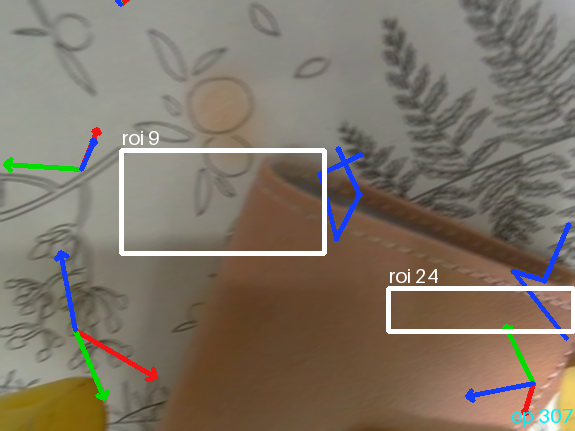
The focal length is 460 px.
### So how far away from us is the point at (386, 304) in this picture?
In this image, the depth of the point at (386, 304) is roughly 3.1 inches.

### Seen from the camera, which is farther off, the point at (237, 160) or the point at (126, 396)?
Comparing the point at (126, 396) and the point at (237, 160), the more distant object is the point at (126, 396).

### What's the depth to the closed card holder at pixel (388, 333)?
The depth of the closed card holder at pixel (388, 333) is 3.2 inches.

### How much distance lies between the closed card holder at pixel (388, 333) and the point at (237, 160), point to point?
The direct distance between the closed card holder at pixel (388, 333) and the point at (237, 160) works out to 1.8 inches.

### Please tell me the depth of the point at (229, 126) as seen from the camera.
The camera is separated from the point at (229, 126) by 3.7 inches.

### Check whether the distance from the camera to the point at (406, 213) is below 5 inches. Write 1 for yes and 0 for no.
1

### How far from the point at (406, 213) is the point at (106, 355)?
The vector from the point at (106, 355) to the point at (406, 213) has a length of 3.1 inches.

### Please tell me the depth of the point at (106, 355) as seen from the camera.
The depth of the point at (106, 355) is 4.5 inches.

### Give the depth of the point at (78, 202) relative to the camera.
From where the picture was taken, the point at (78, 202) is about 4.0 inches away.

